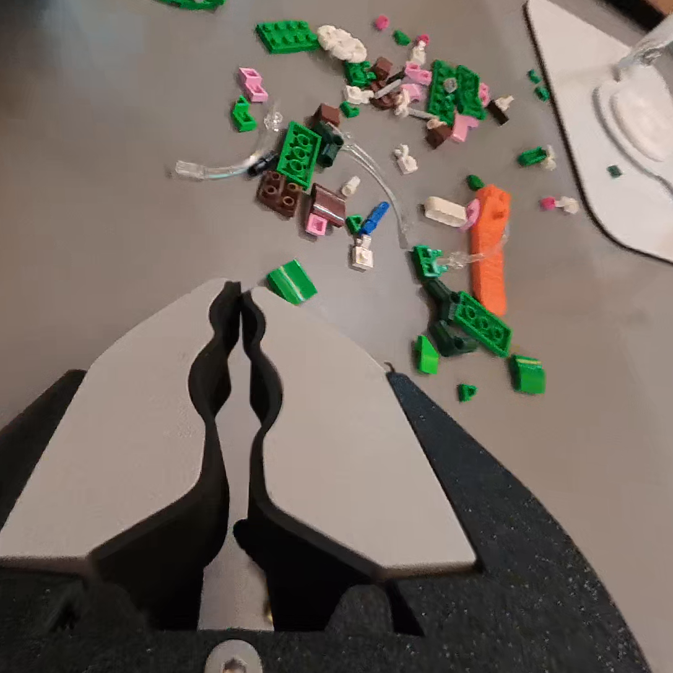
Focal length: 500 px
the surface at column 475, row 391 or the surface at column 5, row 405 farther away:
surface at column 475, row 391
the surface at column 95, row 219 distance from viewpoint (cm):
15.8
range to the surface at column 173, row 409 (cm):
8.2
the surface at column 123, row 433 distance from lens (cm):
7.6
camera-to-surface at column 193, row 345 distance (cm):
9.7
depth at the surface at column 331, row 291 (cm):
20.8
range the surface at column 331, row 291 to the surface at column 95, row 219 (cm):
9.6
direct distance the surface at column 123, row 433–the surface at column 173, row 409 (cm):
0.9
